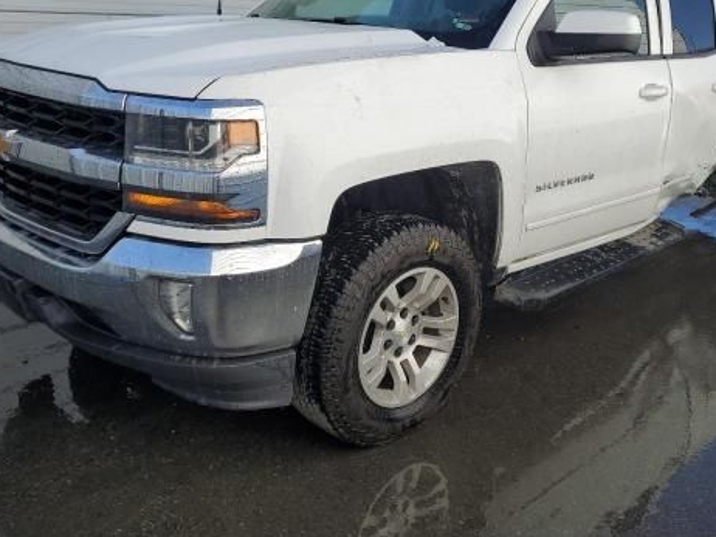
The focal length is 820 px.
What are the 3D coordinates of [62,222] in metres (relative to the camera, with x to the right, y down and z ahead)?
(-0.99, -0.16, 2.78)

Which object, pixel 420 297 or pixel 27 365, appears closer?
pixel 420 297

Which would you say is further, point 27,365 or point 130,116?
point 27,365

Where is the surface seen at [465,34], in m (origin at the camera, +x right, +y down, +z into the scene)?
(0.44, -0.95, 3.25)

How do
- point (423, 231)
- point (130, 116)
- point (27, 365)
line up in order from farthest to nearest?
point (27, 365)
point (423, 231)
point (130, 116)

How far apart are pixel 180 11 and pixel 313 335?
15.6 ft

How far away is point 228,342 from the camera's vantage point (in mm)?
2501

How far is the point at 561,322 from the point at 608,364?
0.54 meters

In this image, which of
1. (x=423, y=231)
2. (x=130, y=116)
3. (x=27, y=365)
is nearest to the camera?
(x=130, y=116)

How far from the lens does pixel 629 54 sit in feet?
12.4

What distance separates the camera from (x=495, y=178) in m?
3.16

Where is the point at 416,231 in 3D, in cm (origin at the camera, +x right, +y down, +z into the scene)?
(21, -13, 287)

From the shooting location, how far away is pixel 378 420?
2.98 m

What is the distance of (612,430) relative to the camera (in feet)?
10.6

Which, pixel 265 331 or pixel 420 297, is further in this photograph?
pixel 420 297

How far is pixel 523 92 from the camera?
315cm

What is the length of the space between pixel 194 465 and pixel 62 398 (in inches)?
30.8

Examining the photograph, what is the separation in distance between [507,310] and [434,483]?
182 cm

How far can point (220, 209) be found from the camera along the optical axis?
241 centimetres

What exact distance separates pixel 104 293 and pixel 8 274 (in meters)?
0.66

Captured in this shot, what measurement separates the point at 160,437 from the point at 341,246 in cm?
105

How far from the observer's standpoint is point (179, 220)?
2439 millimetres

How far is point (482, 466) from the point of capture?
2.95 meters
